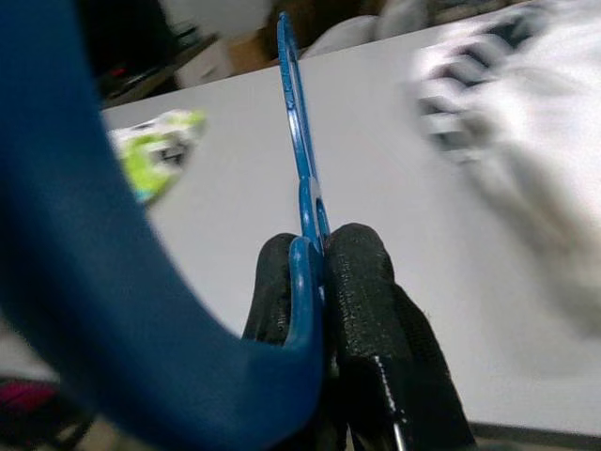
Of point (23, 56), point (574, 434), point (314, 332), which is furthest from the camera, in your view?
point (574, 434)

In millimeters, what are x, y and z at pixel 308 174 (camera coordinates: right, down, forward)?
(2, -14, 111)

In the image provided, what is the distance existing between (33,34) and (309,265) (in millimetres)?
54

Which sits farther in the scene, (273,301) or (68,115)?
(273,301)

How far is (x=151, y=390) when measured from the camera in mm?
46

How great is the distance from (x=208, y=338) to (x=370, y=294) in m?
0.028

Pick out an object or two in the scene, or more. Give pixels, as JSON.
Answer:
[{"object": "blue hanger", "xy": [306, 202]}]

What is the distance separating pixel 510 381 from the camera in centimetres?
18.8

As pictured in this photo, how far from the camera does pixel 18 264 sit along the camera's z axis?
4.1 cm

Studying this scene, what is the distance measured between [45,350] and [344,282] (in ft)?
0.150

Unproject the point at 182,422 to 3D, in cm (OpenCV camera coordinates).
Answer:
(-1.5, 2.6, 4.9)

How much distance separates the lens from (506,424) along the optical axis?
0.175 m

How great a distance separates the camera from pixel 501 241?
0.254 metres

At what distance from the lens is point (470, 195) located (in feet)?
0.970

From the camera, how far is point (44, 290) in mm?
42

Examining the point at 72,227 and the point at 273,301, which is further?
the point at 273,301

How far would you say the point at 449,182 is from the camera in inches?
12.36

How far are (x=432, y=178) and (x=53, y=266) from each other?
317mm
